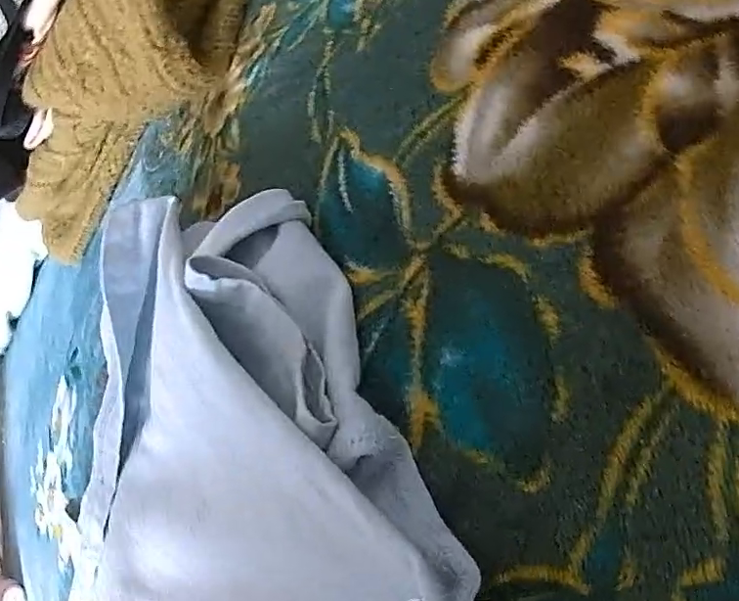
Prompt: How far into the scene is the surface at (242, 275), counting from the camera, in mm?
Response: Maybe 183mm.

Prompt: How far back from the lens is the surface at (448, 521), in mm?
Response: Its depth is about 126mm.

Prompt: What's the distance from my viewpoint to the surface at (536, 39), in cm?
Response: Depth: 13.7cm.

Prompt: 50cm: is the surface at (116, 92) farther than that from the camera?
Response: No.

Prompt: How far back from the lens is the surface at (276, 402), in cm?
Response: The surface at (276, 402) sits about 16.3cm away.

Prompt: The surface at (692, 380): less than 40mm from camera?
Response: No.

